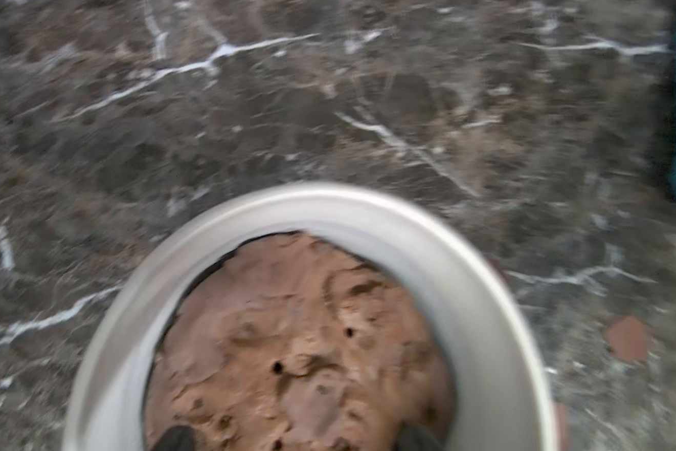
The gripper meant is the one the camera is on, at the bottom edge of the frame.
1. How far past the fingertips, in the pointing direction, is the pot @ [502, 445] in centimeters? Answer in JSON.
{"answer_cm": 4.7}
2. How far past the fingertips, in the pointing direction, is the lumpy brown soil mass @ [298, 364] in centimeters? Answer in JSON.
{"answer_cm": 8.9}
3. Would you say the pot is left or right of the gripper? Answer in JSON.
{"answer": "right"}
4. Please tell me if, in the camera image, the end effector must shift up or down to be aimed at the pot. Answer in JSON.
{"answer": "down"}
